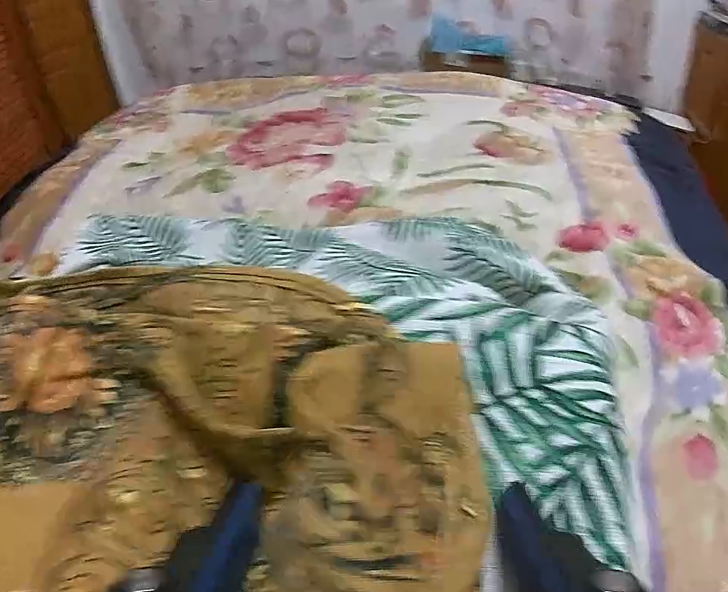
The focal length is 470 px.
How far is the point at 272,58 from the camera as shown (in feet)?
5.69

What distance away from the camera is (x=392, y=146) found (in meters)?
0.87

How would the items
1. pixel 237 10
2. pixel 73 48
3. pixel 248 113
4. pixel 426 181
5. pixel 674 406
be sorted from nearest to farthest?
pixel 674 406, pixel 426 181, pixel 248 113, pixel 73 48, pixel 237 10

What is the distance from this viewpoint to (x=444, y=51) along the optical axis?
4.923ft

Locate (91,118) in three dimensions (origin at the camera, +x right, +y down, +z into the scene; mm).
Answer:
(-1004, -699, 1466)

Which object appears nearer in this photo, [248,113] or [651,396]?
[651,396]

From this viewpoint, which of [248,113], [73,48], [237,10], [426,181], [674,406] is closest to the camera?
[674,406]

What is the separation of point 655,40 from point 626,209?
124.9cm

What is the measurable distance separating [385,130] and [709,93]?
1300 mm

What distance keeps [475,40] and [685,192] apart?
3.451 ft

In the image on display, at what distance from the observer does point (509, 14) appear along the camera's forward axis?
1.45 m

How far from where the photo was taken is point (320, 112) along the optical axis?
3.352 ft

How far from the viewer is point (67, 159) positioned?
3.244ft

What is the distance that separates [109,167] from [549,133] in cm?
95.3

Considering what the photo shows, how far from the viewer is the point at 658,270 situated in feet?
1.94

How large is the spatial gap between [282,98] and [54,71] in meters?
0.71

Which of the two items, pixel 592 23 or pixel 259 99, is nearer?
pixel 259 99

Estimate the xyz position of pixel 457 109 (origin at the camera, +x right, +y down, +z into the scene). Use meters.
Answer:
(0.201, -0.421, 0.988)

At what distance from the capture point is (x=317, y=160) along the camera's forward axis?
0.86m

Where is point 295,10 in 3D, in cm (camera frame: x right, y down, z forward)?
(-27.0, -111.7, 158.3)

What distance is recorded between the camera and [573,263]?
2.006ft

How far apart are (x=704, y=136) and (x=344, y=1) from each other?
1.40m

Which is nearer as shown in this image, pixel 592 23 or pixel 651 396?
pixel 651 396
